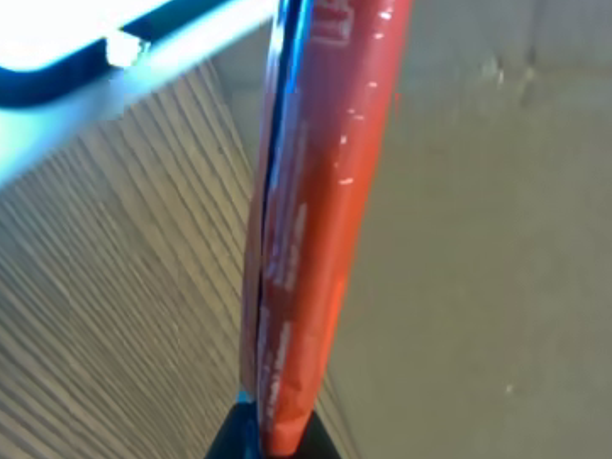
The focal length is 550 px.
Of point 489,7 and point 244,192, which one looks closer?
point 489,7

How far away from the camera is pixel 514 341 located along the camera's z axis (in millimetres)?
278

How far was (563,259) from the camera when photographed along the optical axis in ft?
0.764

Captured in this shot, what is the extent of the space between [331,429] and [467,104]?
0.795 feet

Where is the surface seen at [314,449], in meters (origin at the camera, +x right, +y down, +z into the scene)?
(0.001, 0.030, 0.074)

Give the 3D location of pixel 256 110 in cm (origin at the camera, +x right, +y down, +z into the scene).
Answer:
(-2.3, -5.4, 25.0)

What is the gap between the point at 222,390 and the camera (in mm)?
247

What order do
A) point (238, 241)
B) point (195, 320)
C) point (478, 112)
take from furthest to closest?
1. point (238, 241)
2. point (195, 320)
3. point (478, 112)

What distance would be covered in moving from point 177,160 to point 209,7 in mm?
113

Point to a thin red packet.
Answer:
(312, 185)

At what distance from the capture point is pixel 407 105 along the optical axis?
0.706 feet

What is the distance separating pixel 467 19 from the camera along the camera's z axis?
0.185 m

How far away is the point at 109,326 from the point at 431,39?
14.9 centimetres

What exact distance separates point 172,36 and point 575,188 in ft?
0.554

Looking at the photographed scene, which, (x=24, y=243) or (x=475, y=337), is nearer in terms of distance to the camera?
(x=24, y=243)

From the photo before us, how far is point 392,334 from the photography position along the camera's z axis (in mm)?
314

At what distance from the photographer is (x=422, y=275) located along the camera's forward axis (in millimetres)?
273

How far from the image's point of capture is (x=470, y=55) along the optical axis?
0.192 meters
